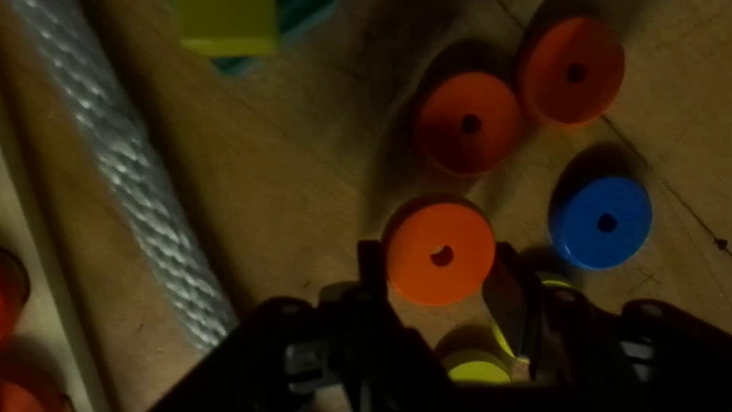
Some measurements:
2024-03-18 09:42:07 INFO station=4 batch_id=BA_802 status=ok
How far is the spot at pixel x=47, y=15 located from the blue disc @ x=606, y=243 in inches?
7.7in
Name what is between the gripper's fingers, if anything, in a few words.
An orange disc with a hole
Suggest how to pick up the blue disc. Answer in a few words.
Grip it gently by its sides
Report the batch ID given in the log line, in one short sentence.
The batch ID is BA_802.
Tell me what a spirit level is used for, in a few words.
Checking if a surface is level
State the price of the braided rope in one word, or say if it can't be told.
Unknown
